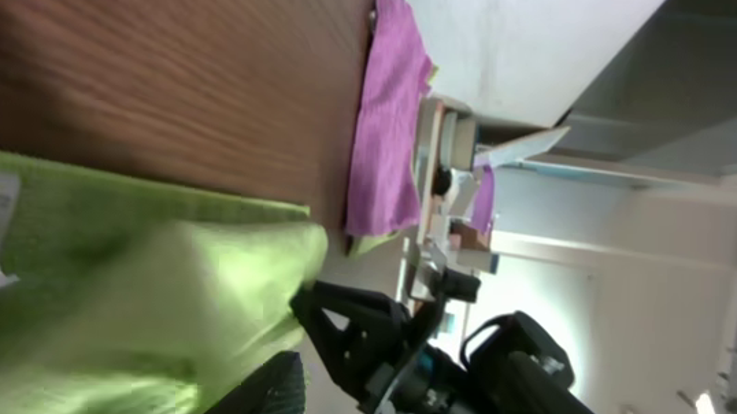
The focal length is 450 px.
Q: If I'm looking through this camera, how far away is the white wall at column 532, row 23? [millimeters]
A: The depth of the white wall at column 532, row 23 is 739 millimetres.
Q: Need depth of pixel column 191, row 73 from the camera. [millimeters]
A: The distance from the camera to pixel column 191, row 73 comes out to 217 millimetres.
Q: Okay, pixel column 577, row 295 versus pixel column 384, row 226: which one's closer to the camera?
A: In this photo, of pixel column 577, row 295 and pixel column 384, row 226, the one closer to the camera is pixel column 384, row 226.
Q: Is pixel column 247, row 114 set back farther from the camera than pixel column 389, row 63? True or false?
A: False.
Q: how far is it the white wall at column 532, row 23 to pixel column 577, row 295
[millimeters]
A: The white wall at column 532, row 23 and pixel column 577, row 295 sit about 3049 millimetres from each other.
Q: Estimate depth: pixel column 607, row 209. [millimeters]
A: Measured from the camera, pixel column 607, row 209 is 3230 millimetres away.
